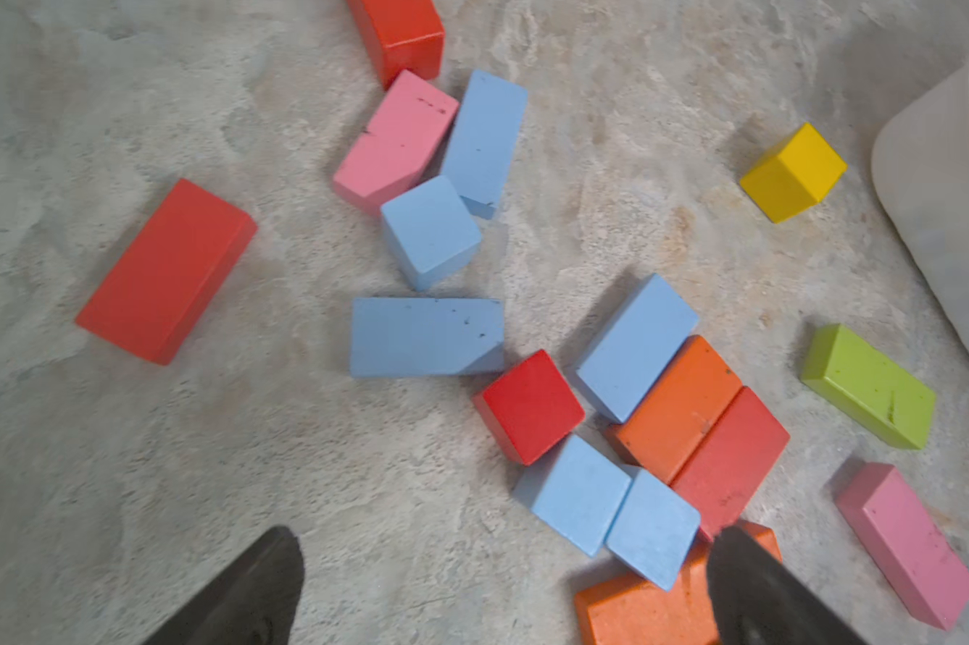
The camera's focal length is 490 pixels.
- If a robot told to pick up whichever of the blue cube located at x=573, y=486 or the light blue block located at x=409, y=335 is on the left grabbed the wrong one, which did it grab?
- the blue cube
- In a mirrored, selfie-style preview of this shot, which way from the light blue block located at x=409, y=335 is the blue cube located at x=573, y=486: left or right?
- left
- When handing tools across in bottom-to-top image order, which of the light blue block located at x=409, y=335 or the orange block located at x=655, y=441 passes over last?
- the light blue block
